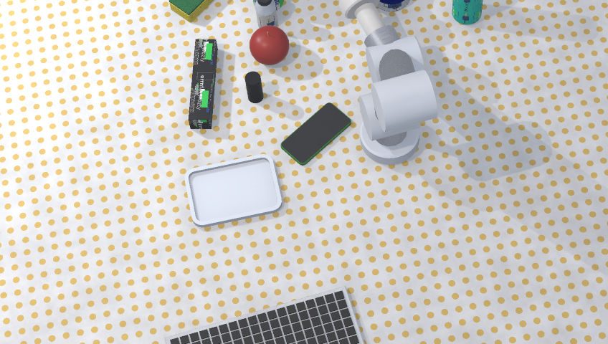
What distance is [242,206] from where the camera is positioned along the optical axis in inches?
114.27

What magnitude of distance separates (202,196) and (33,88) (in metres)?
0.451

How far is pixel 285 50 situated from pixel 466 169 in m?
0.447

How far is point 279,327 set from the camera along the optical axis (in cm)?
276.4

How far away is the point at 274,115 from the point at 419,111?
465 mm

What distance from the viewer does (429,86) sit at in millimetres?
2614

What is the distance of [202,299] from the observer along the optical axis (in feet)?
9.237

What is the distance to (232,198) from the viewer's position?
2.911 meters

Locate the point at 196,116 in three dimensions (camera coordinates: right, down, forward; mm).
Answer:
(-218, -112, 2964)

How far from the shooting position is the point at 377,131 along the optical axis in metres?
2.826

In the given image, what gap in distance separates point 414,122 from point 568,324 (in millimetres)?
492

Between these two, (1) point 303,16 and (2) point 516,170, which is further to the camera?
(1) point 303,16

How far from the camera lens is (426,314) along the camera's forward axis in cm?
277.5

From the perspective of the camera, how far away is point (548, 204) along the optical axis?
287.0 cm

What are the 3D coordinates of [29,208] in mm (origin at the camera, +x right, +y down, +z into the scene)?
(-548, 72, 2930)
